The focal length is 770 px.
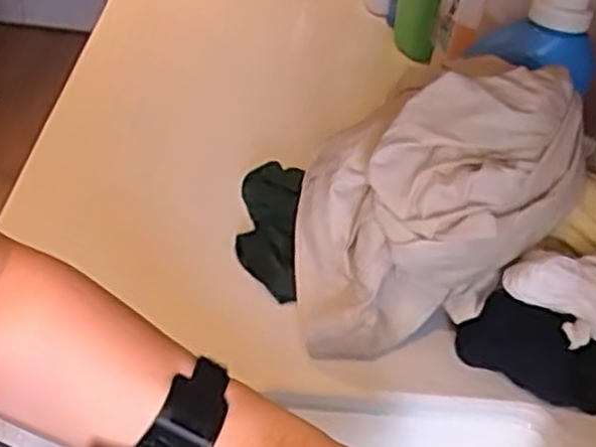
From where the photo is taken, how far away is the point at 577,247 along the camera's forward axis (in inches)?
25.00

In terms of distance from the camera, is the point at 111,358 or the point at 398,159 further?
the point at 398,159

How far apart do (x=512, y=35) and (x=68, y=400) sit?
22.28 inches

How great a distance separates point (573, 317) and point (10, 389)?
0.400m

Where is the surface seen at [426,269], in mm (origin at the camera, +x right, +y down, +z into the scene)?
(92, 33, 558)

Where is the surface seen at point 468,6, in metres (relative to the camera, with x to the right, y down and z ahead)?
(0.187, -0.238, 0.852)

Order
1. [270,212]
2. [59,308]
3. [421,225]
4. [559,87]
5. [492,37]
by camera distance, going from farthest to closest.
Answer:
[492,37]
[270,212]
[559,87]
[421,225]
[59,308]

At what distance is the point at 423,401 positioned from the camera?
58.4cm

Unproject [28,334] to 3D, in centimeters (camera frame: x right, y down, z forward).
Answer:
(-14.1, 5.8, 40.1)

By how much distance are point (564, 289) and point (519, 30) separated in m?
0.304

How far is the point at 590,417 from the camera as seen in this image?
1.945 ft

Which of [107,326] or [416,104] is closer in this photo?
[107,326]

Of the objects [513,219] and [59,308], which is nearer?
[59,308]

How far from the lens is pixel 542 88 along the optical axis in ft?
1.881

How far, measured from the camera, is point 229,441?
0.423 metres

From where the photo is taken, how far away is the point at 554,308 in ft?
1.901

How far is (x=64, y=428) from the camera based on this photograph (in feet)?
1.334

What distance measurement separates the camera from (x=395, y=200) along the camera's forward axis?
1.770 feet

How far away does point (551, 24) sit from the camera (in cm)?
75.0

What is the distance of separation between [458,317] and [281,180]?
0.620 ft

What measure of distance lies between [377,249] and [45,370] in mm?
257

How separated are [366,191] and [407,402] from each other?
0.532 ft

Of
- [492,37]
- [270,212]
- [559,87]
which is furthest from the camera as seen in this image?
[492,37]
